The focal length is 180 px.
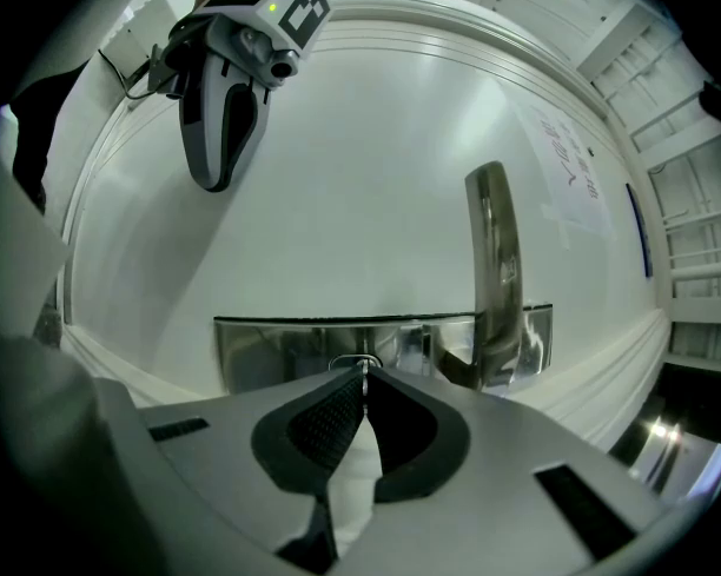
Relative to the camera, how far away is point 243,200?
0.413 feet

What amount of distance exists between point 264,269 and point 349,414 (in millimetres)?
114

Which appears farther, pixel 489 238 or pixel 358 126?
pixel 358 126

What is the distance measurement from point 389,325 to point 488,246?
0.078 metres

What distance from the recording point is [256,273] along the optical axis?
127 mm

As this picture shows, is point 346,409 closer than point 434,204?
Yes

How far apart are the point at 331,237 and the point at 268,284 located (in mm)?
60

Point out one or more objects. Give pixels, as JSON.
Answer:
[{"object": "small thin metal key", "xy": [363, 368]}]

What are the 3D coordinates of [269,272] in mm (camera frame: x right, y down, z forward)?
(-69, -11, 127)

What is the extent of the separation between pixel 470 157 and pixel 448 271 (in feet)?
0.366

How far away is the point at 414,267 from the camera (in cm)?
12.6

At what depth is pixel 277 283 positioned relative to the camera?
12.7 centimetres

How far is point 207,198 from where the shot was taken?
0.128 metres

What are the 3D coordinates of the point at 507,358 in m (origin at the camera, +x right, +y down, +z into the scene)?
(0.072, 0.035, 0.069)

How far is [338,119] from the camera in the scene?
124mm

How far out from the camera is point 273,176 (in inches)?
4.94

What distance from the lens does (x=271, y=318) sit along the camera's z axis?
12.9 centimetres
